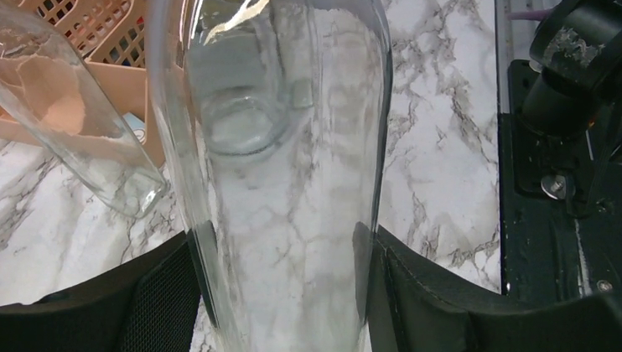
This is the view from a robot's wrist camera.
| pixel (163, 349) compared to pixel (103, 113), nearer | pixel (163, 349) |
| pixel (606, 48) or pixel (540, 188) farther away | pixel (540, 188) |
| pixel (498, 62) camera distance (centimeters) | 47.5 |
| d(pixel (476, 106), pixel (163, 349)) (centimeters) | 43.0 |
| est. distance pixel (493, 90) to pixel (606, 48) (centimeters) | 15.8 |
